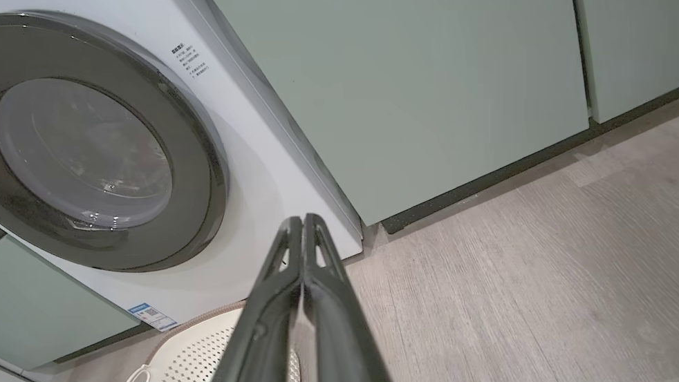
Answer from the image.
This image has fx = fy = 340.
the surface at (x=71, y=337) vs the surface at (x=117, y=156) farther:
The surface at (x=71, y=337)
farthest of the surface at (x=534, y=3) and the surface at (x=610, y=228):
The surface at (x=610, y=228)
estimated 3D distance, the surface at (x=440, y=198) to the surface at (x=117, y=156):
61.3 cm
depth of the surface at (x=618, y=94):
57.4 cm
